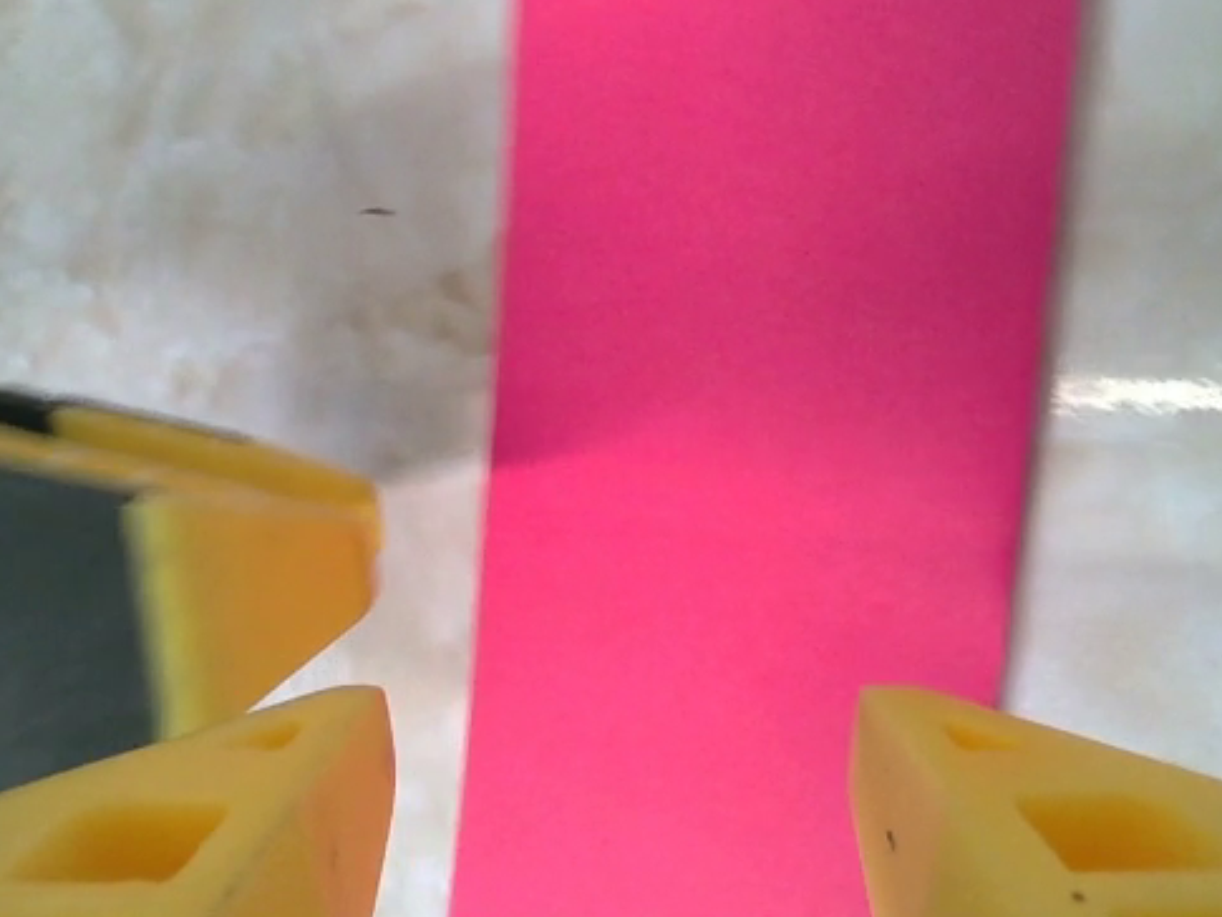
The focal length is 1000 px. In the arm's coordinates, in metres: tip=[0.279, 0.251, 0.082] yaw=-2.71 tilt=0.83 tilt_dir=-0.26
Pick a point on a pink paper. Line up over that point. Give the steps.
Pink paper: at (794, 134)
Going straight down, the gripper lands at: (935, 605)
Offset right in the image ≈ -0.021 m
Offset up in the image ≈ 0.075 m
Image right, in the arm's axes = (cos(yaw), sin(yaw)) = (cos(-2.71), sin(-2.71)) = (-0.908, -0.418)
Image up, in the arm's axes = (-sin(yaw), cos(yaw)) = (0.418, -0.908)
Move = offset right × image right + offset up × image up = -0.021 × (-0.908, -0.418) + 0.075 × (0.418, -0.908) = (0.050, -0.059) m
Goal = tip + move = (0.279, 0.251) + (0.050, -0.059) = (0.329, 0.192) m
Length of the move = √(0.050² + (-0.059)²) = 0.077 m
Lined up to begin with (within 0.02 m)? 0.077 ≥ 0.02, so no
